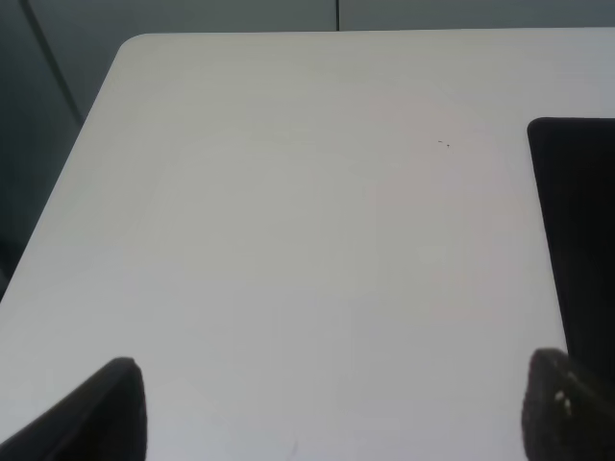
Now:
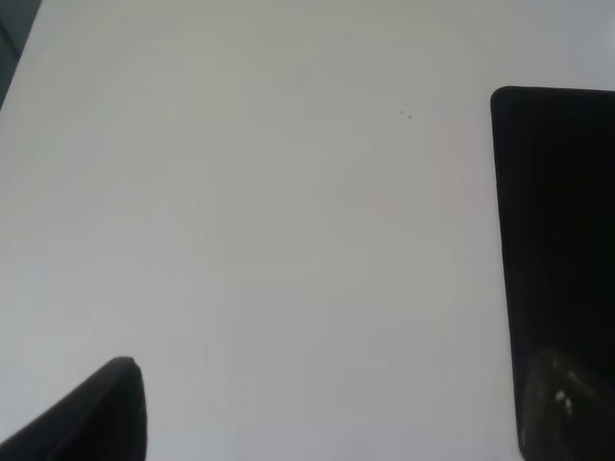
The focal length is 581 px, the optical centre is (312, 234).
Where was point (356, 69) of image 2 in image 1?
[398, 112]
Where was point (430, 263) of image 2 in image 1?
[478, 270]
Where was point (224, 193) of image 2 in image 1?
[276, 211]
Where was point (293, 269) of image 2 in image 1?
[343, 275]
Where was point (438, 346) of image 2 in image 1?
[492, 344]
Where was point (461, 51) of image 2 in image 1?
[495, 96]
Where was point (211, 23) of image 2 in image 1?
[266, 80]
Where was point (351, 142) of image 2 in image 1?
[395, 169]
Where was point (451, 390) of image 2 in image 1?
[508, 386]
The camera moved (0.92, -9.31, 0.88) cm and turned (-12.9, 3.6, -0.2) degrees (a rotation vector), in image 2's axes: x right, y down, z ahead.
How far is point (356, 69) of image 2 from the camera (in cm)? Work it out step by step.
Match in image 1: (398, 112)
Lens distortion: small
Corrected for the turn = (398, 112) rotated by (12.9, -3.6, 0.2) degrees = (367, -32)
Parallax in y = -32 - 69 = -101 px
Pixels from centre = -32 - 234 = -266 px
Depth = (focal length × move down - pixels from centre × move ahead) / parallax = (581 × (-9.31) - (-266) × 0.88) / (-101) = (-5409.11 - (-234.08)) / (-101) = -5175.03 / (-101) = 51.2 cm
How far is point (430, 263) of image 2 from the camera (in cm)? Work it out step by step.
Match in image 1: (478, 270)
Lens distortion: small
Corrected for the turn = (478, 270) rotated by (12.9, -3.6, 0.2) degrees = (441, 139)
Parallax in y = 139 - 263 = -124 px
Pixels from centre = 139 - 234 = -95 px
Depth = (focal length × move down - pixels from centre × move ahead) / parallax = (581 × (-9.31) - (-95) × 0.88) / (-124) = (-5409.11 - (-83.6)) / (-124) = -5325.51 / (-124) = 42.9 cm
